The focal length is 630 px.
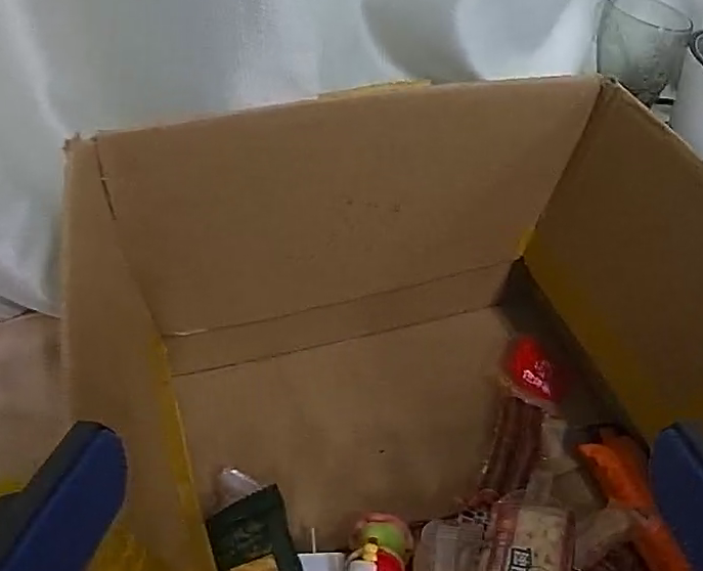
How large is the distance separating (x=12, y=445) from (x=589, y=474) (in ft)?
1.00

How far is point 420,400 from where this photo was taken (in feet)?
1.09

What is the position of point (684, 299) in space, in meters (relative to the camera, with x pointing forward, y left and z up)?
(0.247, -0.144, -0.008)

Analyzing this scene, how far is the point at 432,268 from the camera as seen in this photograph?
0.33 metres

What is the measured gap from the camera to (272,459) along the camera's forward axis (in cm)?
30.5

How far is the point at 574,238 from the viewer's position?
1.014 feet

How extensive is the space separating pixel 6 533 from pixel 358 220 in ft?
0.75

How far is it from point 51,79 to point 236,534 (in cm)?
22.5

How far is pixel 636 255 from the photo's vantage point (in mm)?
271

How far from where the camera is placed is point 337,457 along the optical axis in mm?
307

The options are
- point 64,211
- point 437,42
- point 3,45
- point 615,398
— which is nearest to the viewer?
point 64,211

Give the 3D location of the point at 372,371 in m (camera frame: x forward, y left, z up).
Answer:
(0.344, -0.012, -0.048)

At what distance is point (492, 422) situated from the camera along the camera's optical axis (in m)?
0.33

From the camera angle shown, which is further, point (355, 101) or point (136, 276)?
point (136, 276)

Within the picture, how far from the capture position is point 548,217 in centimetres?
32.5

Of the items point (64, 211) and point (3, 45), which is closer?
point (64, 211)

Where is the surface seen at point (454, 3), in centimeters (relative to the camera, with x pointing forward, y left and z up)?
(36.7, -6.4, 17.8)

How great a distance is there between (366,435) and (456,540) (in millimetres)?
91

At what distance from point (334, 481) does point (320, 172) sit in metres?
0.15

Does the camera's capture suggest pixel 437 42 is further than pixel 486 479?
Yes

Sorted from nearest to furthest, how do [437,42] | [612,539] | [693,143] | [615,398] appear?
1. [612,539]
2. [615,398]
3. [437,42]
4. [693,143]

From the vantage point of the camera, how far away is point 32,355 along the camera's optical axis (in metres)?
0.34

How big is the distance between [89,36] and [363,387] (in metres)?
0.23
